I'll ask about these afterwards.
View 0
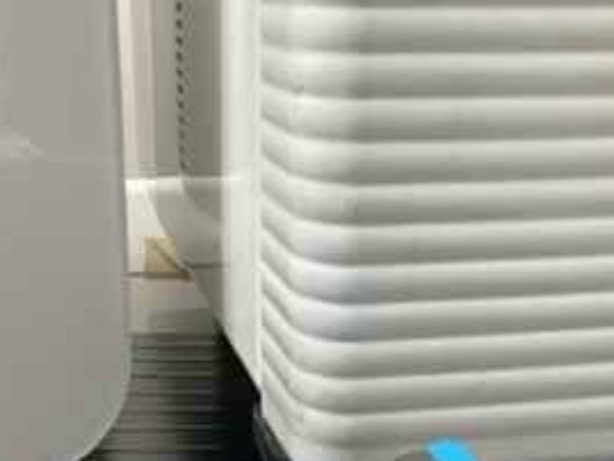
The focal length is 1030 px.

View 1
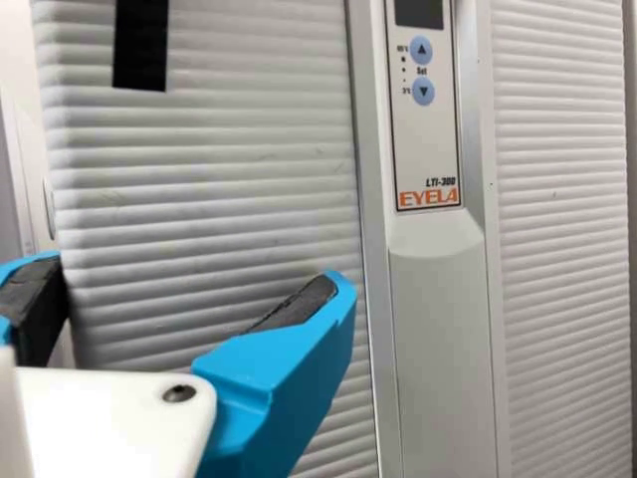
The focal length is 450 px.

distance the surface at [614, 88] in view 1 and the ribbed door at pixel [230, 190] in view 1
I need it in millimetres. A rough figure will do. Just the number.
222
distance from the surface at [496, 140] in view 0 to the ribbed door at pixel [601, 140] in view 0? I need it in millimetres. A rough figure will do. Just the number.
20
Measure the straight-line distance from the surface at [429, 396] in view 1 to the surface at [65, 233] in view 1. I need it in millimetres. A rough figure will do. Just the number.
167
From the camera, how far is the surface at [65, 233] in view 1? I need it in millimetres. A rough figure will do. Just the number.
156
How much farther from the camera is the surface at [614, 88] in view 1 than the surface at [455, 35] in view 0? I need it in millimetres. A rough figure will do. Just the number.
62
